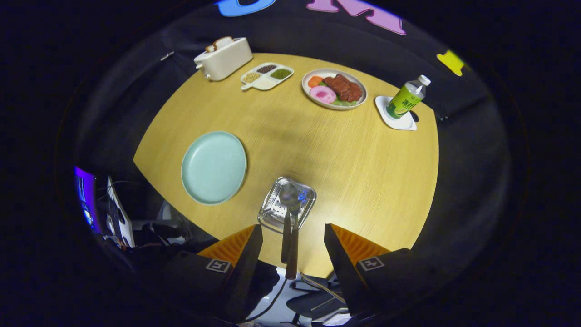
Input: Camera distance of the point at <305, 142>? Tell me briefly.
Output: Roughly 35.8 centimetres.
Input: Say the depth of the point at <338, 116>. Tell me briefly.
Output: Somewhere near 36.6 centimetres.
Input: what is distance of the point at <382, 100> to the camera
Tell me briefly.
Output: 35.8 centimetres.
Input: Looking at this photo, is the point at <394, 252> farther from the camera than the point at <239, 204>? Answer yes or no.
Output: No.
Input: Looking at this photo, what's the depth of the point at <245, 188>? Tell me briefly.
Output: Estimated at 34.5 centimetres.
